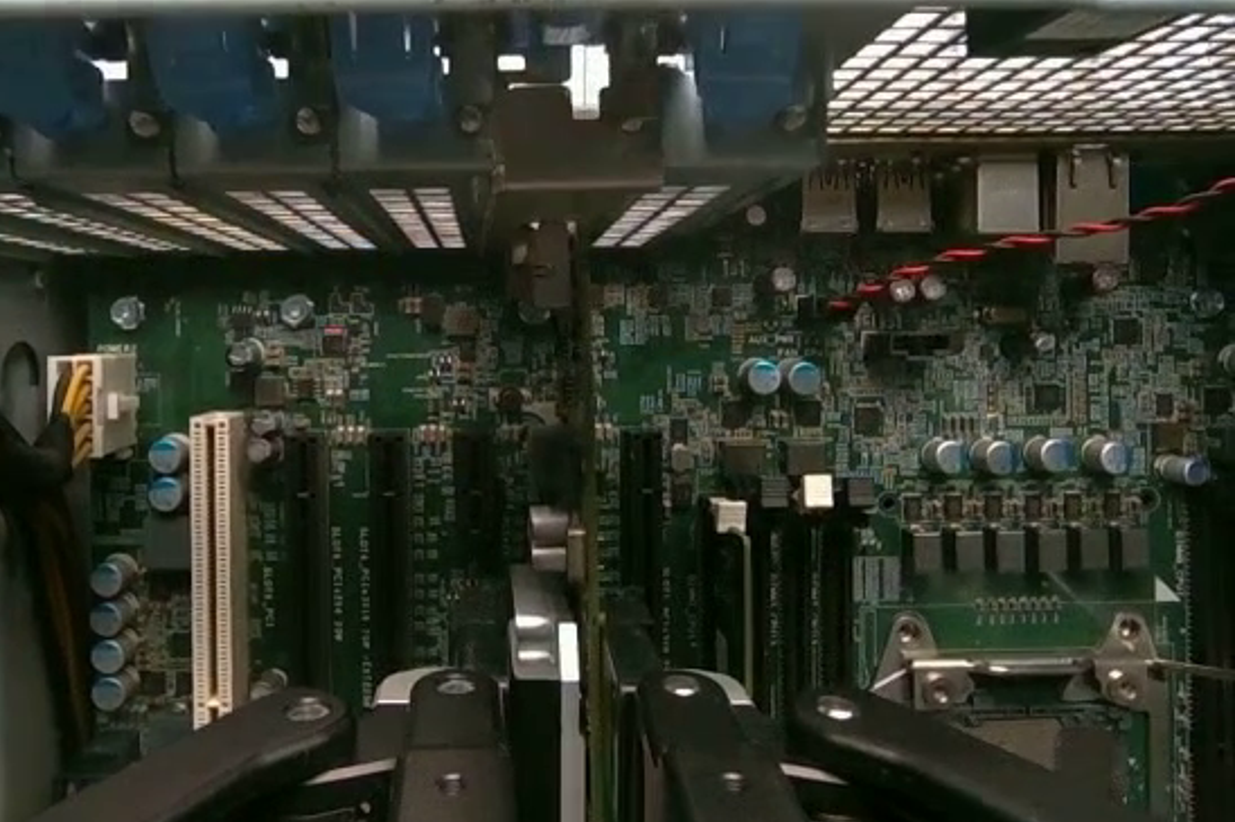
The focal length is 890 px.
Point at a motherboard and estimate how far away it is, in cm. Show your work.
Pixel: (911, 489)
Edges: (101, 460), (1187, 535)
Span in the image = sqrt((1187 - 101)^2 + (535 - 460)^2) = 1089 px
Real span ≈ 27.3 cm
Depth = focal length * real span / span in the image = 890 * 27.3 / 1089 = 22.3 cm
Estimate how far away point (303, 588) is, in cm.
21.6
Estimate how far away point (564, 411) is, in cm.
22.0
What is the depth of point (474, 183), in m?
0.123
